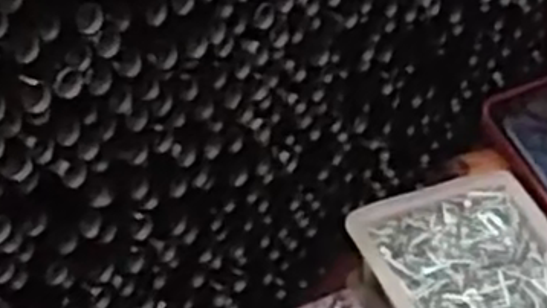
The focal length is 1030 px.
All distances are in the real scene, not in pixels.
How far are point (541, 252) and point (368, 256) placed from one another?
3.31 inches

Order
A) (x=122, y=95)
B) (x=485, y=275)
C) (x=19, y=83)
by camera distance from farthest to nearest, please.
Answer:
(x=485, y=275), (x=122, y=95), (x=19, y=83)

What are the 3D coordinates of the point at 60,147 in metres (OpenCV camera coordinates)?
(-0.080, -0.003, 0.382)

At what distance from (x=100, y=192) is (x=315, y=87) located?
12.6 centimetres

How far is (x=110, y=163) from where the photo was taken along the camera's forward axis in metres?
0.408

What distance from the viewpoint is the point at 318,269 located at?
540mm

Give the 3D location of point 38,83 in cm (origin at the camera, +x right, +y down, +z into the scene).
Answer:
(-8.2, -2.5, 35.6)

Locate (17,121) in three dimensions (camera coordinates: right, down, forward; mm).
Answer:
(-93, -12, 369)

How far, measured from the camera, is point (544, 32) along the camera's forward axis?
2.075 feet

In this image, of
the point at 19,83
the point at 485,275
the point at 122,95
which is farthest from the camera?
the point at 485,275

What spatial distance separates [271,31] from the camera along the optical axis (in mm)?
440

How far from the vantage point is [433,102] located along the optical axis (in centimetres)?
57.1

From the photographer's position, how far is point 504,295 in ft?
1.606

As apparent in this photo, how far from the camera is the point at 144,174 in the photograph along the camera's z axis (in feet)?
1.368

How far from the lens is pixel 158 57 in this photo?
394mm

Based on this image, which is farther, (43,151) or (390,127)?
(390,127)

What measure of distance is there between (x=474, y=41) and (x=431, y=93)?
0.132 feet

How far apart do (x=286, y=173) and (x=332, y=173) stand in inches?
1.69

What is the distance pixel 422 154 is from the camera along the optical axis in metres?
0.585

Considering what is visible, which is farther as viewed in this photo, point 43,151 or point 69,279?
point 69,279

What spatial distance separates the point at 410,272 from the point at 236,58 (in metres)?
0.147

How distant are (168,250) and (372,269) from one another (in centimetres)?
10.7
